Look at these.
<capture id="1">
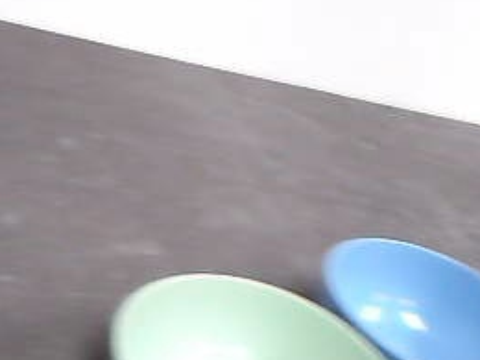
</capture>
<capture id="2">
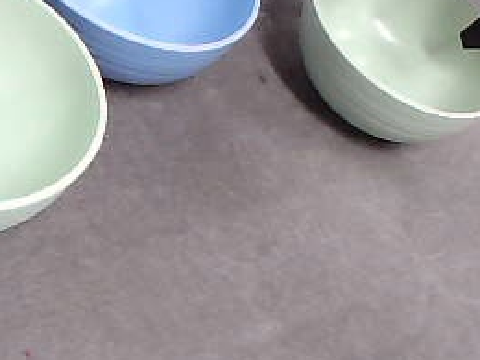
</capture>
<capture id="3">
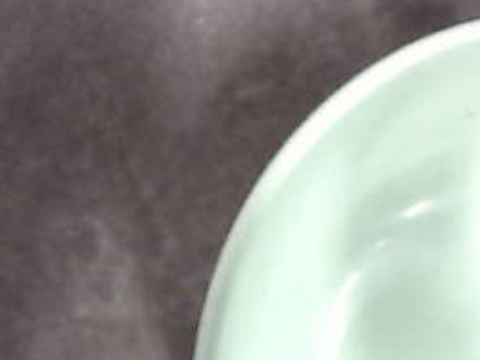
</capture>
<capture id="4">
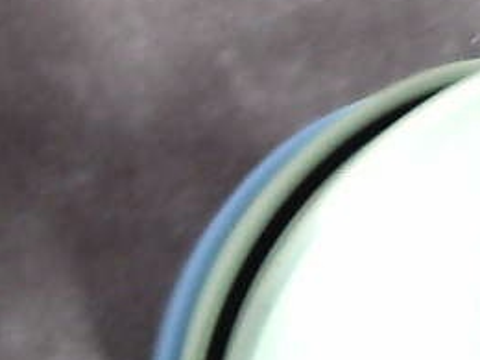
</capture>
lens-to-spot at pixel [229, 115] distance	9.3 inches
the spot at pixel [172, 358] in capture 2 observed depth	14.4 inches
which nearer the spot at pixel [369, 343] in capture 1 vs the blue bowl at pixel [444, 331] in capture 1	the spot at pixel [369, 343] in capture 1
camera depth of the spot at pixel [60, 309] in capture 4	8.2 inches
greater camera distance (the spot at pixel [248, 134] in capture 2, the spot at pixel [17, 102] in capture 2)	the spot at pixel [248, 134] in capture 2
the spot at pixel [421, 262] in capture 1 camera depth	21.1 inches
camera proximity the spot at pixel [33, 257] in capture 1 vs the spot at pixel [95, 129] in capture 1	the spot at pixel [33, 257] in capture 1
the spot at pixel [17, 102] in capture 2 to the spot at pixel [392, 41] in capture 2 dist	11.3 inches
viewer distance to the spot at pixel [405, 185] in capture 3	7.4 inches
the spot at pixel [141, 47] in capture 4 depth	9.2 inches
